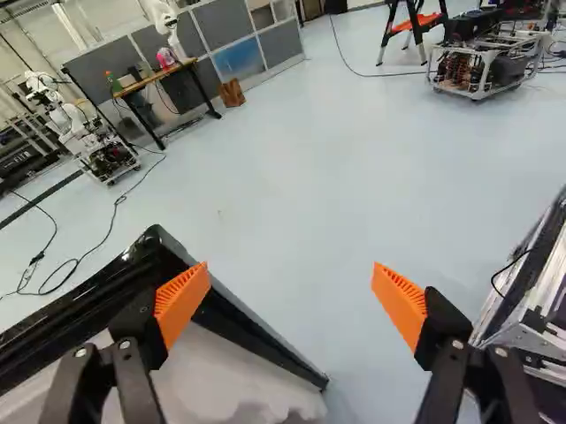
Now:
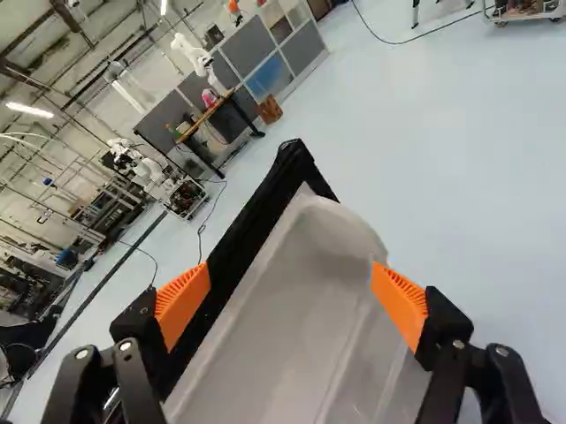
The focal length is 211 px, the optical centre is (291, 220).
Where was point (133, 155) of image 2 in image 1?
[53, 97]
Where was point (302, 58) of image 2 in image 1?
[278, 54]
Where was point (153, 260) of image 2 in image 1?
[53, 222]
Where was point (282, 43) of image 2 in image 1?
[261, 31]
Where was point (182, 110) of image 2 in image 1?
[130, 62]
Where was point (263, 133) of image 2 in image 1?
[220, 115]
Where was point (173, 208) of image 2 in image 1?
[93, 168]
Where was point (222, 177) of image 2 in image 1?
[162, 148]
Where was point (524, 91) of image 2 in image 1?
[430, 154]
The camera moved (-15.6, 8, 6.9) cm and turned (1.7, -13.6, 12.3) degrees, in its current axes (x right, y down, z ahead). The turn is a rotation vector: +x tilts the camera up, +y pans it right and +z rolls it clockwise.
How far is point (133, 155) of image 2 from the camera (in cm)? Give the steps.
Same point in image 1: (53, 97)
Lens distortion: too large to triangulate
Depth by eye: about 214.5 cm
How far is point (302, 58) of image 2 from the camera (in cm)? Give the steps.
Same point in image 1: (278, 54)
Lens distortion: small
With the camera's turn undone = (278, 54) rotated by (-1.7, 13.6, -12.3) degrees = (294, 66)
Parallax in x = 294 - 302 = -8 px, too small to triangulate
Depth by eye: about 358.9 cm
